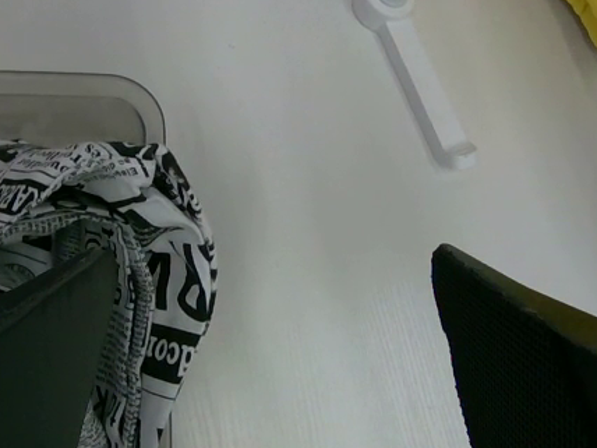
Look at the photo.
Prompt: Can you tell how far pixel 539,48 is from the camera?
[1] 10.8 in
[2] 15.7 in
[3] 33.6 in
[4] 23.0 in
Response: 4

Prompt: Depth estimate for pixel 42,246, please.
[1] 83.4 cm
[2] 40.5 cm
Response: 2

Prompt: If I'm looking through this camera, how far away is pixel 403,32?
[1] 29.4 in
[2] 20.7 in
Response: 2

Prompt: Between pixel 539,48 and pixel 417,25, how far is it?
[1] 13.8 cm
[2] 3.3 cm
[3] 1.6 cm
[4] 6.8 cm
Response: 1

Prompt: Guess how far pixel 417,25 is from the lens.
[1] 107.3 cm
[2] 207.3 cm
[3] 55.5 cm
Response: 3

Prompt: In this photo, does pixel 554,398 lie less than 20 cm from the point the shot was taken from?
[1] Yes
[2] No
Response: 1

